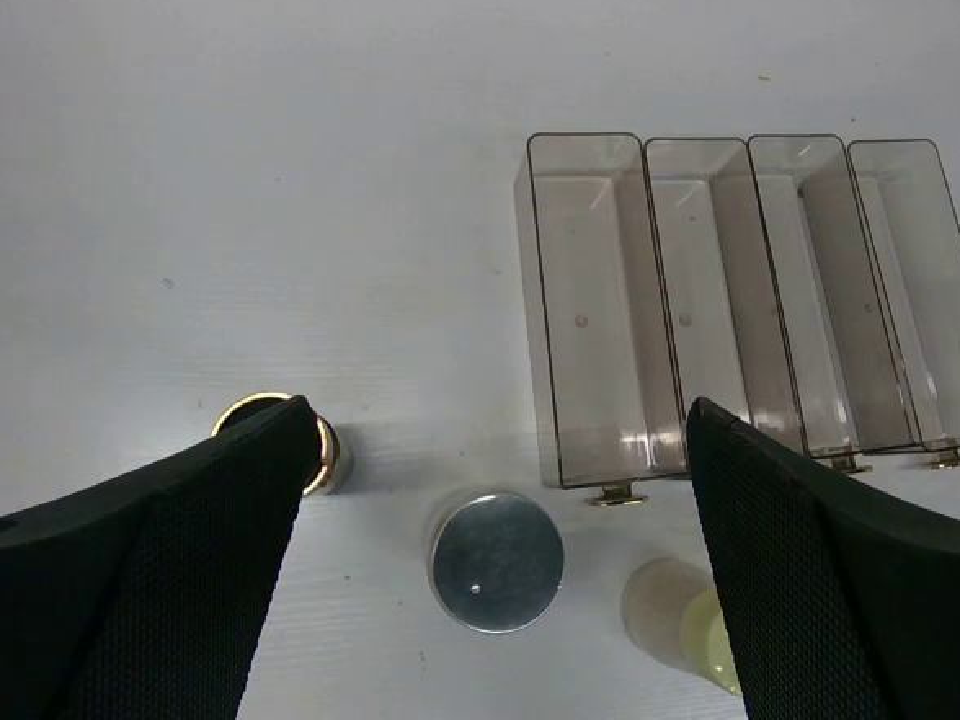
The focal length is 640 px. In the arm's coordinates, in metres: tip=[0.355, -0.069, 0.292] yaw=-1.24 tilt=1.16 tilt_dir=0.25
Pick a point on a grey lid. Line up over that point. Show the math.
Grey lid: at (497, 562)
Where the gripper would land: (428, 474)
Error right in the picture ≈ 0.022 m
Error up in the picture ≈ -0.044 m
Picture right, in the arm's axes = (cos(yaw), sin(yaw)) = (cos(-1.24), sin(-1.24)) = (0.325, -0.946)
Picture up, in the arm's axes = (-sin(yaw), cos(yaw)) = (0.946, 0.325)
Move = error right × picture right + error up × picture up = 0.022 × (0.325, -0.946) + (-0.044) × (0.946, 0.325) = (-0.034, -0.035) m
Goal = tip + move = (0.355, -0.069) + (-0.034, -0.035) = (0.321, -0.104) m
Length of the move = √((-0.034)² + (-0.035)²) = 0.049 m
Lined up before moving (within 0.02 m)? 0.049 ≥ 0.02, so no
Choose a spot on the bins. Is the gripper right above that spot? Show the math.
Bins: at (753, 296)
Where the gripper would land: (428, 474)
Error right in the picture ≈ 0.237 m
Error up in the picture ≈ 0.135 m
Picture right, in the arm's axes = (cos(yaw), sin(yaw)) = (cos(-1.24), sin(-1.24)) = (0.325, -0.946)
Picture up, in the arm's axes = (-sin(yaw), cos(yaw)) = (0.946, 0.325)
Move = error right × picture right + error up × picture up = 0.237 × (0.325, -0.946) + 0.135 × (0.946, 0.325) = (0.205, -0.180) m
Goal = tip + move = (0.355, -0.069) + (0.205, -0.180) = (0.560, -0.249) m
Length of the move = √(0.205² + (-0.180)²) = 0.273 m
Lined up (within 0.02 m)? 0.273 ≥ 0.02, so no
